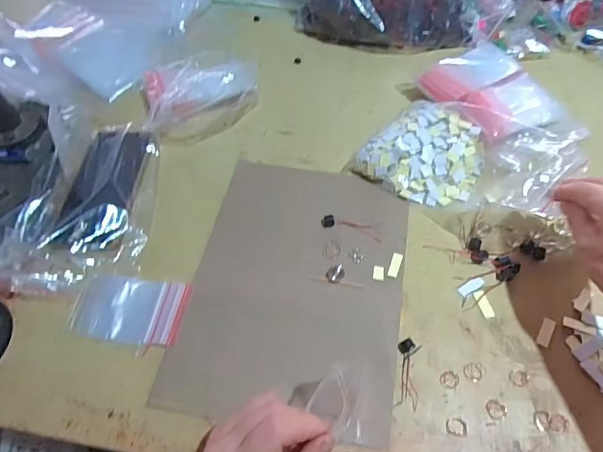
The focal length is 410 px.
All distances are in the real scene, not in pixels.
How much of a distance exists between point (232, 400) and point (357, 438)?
110 mm

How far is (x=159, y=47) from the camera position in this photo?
2.074 ft

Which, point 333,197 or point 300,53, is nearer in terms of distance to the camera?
point 333,197

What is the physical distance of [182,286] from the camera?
1.339ft

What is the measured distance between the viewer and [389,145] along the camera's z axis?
0.46 metres

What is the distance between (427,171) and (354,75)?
191 millimetres

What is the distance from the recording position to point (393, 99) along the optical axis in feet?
1.79

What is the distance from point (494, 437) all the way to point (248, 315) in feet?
0.78

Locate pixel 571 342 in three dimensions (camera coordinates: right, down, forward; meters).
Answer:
(0.246, 0.106, 0.355)

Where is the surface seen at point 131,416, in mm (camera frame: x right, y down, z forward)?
(-142, 160, 350)

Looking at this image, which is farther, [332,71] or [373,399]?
[332,71]

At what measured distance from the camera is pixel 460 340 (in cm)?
36.6

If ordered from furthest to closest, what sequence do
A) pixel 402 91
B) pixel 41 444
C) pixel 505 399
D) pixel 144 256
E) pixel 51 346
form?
1. pixel 41 444
2. pixel 402 91
3. pixel 144 256
4. pixel 51 346
5. pixel 505 399

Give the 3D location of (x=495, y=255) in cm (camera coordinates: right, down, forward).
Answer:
(20.2, 3.0, 41.3)

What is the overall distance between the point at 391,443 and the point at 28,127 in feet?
1.71

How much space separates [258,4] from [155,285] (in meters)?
0.51

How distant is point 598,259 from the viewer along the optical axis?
0.30 meters

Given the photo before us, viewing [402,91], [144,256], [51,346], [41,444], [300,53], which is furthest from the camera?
[41,444]

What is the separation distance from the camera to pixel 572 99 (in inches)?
20.87

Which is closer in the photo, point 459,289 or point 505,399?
point 505,399

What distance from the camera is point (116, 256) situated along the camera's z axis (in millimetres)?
434

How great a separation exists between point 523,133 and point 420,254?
19.2 centimetres

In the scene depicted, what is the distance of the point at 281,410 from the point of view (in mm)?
277
